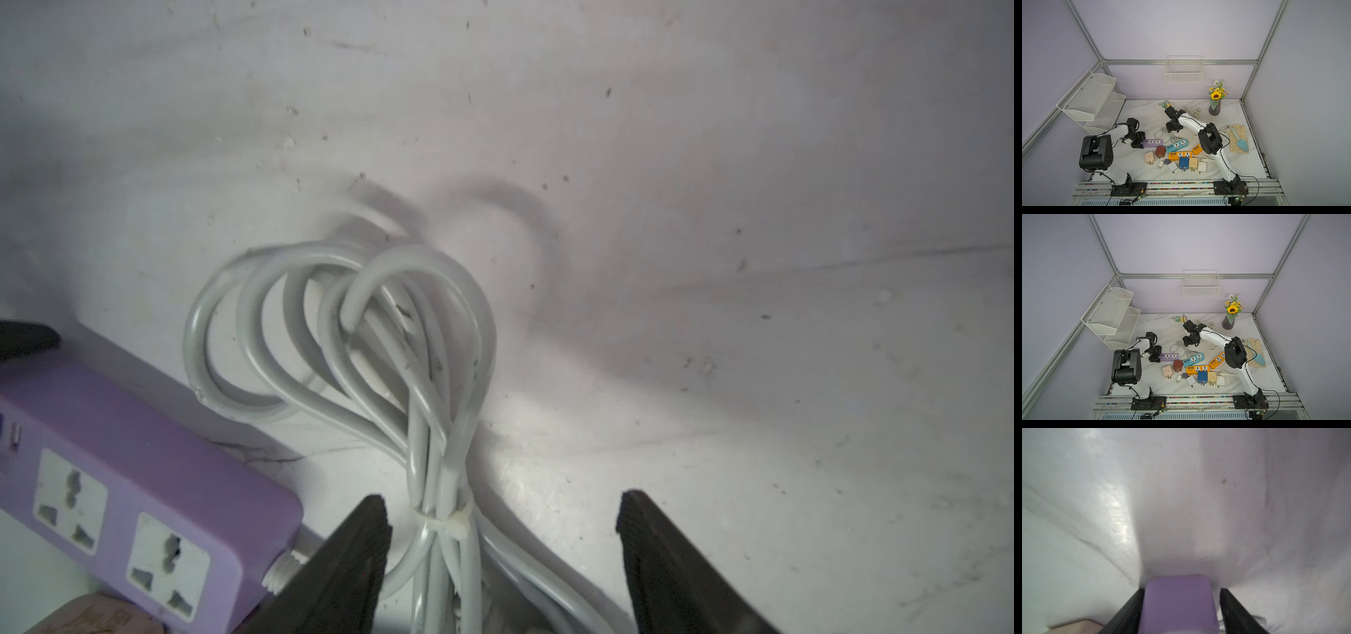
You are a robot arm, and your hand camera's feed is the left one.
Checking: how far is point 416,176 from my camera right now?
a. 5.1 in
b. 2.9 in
a
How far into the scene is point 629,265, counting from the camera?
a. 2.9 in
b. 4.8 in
b
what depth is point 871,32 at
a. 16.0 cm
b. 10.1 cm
b
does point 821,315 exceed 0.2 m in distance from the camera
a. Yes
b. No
b
